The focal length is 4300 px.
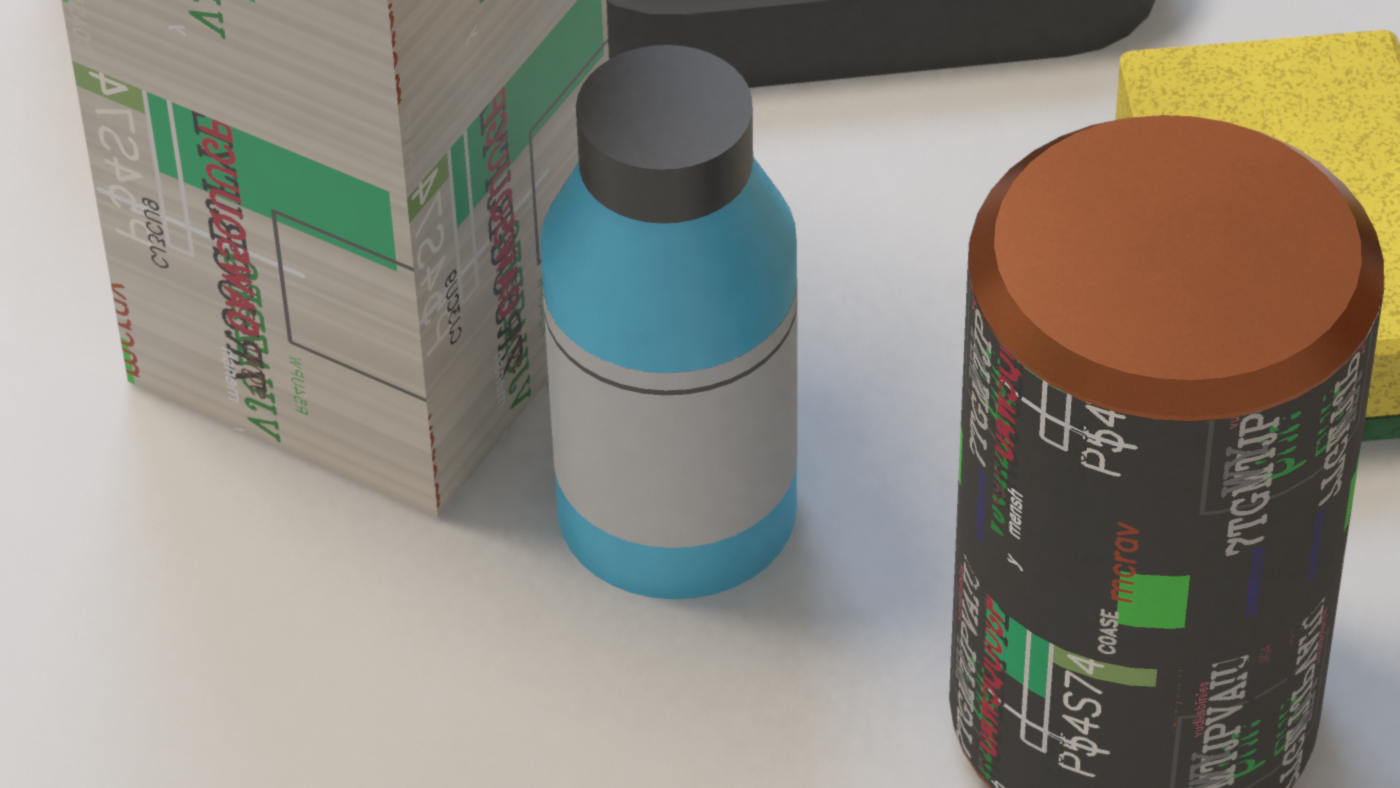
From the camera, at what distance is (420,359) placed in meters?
0.772

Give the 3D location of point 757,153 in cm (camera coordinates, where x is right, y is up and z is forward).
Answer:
(1.2, 4.9, 86.8)

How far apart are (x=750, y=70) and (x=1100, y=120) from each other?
0.072 metres

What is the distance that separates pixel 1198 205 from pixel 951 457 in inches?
5.41

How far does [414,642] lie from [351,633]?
0.012 metres

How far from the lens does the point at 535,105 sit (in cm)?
77.4

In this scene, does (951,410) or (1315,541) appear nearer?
(1315,541)

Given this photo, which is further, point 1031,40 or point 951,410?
point 1031,40

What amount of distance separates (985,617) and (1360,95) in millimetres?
168

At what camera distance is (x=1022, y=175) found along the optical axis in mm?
692

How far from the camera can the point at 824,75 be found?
34.66 inches

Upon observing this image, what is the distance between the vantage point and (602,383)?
2.466ft

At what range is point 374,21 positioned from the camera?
28.01 inches

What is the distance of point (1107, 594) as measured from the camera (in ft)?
2.286

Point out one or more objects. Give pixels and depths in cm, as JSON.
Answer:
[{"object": "bottle", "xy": [671, 332], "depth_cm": 73.7}]

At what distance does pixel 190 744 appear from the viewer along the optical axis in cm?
77.1

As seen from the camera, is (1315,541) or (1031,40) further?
(1031,40)

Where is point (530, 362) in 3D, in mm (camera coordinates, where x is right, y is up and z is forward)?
(-32, 6, 816)
